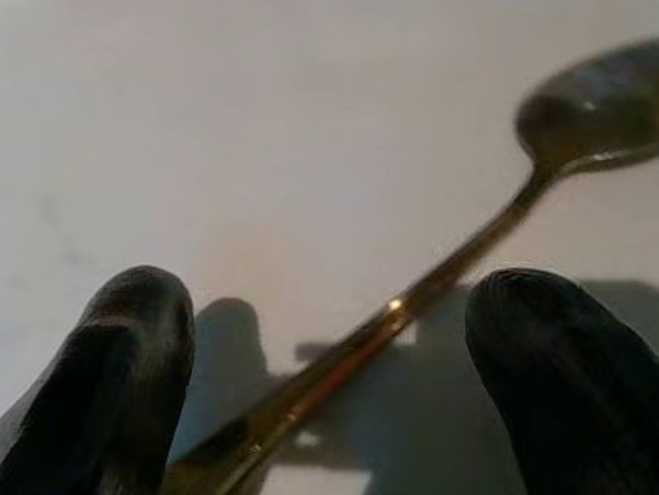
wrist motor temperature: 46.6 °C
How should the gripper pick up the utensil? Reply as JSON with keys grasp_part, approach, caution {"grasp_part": "handle", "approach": "from above, with the fingers closing across the handle's narrow width", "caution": "smooth metal may slip, so grip firmly and lift slowly"}
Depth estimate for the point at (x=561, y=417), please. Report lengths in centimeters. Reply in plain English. Measured from the camera, the point at (x=561, y=417) is 7.7 centimeters away.
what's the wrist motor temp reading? 46.6 °C
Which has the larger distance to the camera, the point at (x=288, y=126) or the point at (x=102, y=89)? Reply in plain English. From the camera's viewpoint, the farther of the point at (x=288, y=126) and the point at (x=102, y=89) is the point at (x=102, y=89).
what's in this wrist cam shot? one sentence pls A shiny metal spoon lies diagonally on a pale surface, with the gripper's two dark fingertips in the foreground casting shadows.
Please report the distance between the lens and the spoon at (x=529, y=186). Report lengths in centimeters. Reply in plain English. The spoon at (x=529, y=186) sits 14.3 centimeters from the camera.
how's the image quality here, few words Dim and somewhat blurry, with visible shadows
